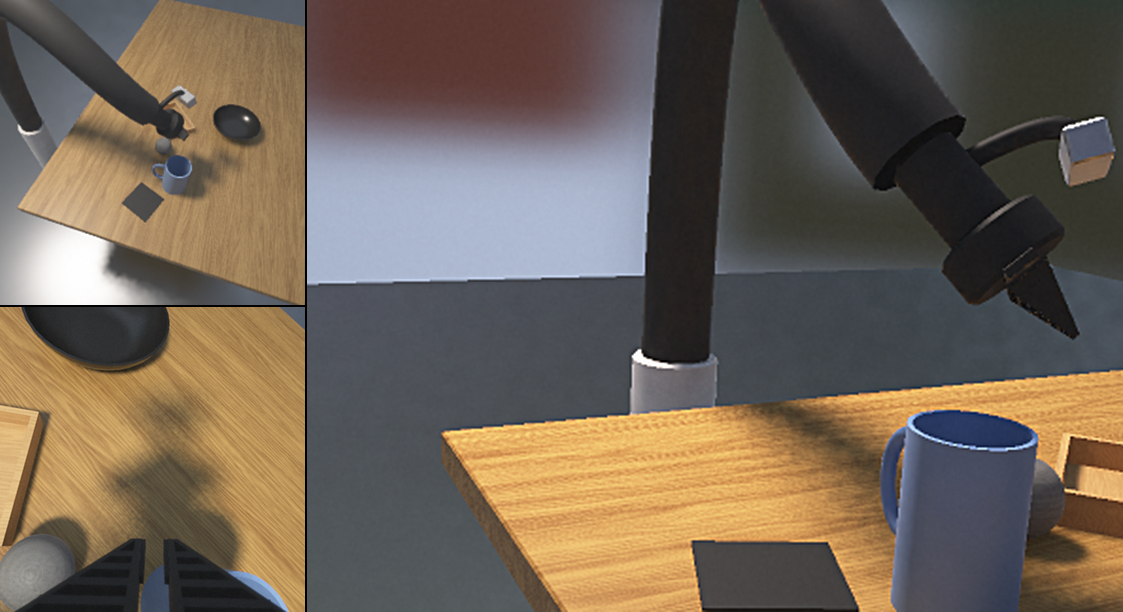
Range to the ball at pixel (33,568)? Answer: 164 mm
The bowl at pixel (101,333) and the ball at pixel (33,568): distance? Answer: 290 mm
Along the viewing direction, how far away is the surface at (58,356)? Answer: 293 mm
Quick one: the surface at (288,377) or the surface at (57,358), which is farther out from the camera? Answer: The surface at (288,377)
